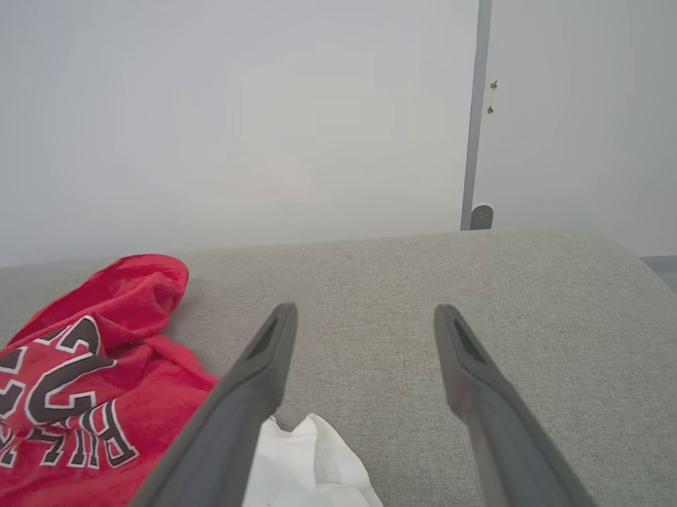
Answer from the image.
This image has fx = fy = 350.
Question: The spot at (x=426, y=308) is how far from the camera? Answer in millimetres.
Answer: In camera coordinates, the spot at (x=426, y=308) has a depth of 340 mm.

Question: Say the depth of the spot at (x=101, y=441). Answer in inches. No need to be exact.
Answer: In this image, the depth of the spot at (x=101, y=441) is roughly 10 in.

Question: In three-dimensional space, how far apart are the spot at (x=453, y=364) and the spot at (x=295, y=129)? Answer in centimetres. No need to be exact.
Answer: The spot at (x=453, y=364) and the spot at (x=295, y=129) sit about 53 cm from each other.

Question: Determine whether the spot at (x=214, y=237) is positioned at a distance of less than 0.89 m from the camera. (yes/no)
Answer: Yes

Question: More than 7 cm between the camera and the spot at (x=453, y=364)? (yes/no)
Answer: Yes

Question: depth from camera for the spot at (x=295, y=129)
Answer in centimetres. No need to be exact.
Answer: The spot at (x=295, y=129) is at a depth of 55 cm.

